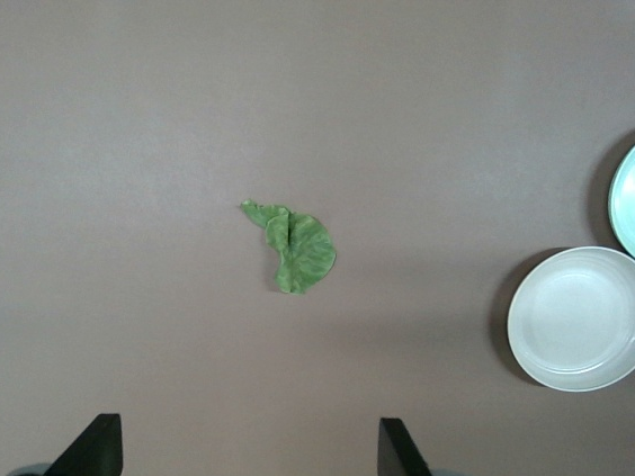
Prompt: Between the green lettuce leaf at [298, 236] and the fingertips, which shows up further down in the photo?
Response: the fingertips

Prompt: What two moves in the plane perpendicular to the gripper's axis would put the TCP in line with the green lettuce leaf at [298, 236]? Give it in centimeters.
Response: right: 3.7 cm / up: 7.6 cm

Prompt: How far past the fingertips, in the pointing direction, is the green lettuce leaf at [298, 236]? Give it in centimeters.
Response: roughly 42.7 cm

